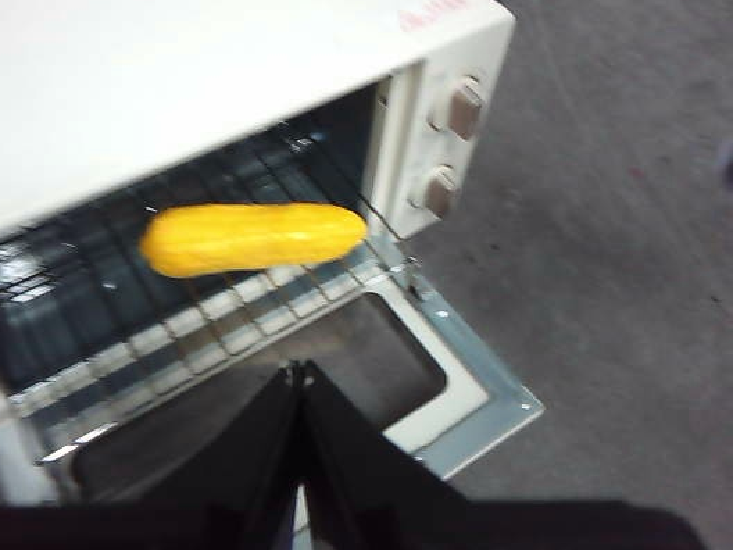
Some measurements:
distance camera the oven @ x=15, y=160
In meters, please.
0.28

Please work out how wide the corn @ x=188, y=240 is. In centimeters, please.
4

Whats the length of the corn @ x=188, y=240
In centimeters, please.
13

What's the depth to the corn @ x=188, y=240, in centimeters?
35

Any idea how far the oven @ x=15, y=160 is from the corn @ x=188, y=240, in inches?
4

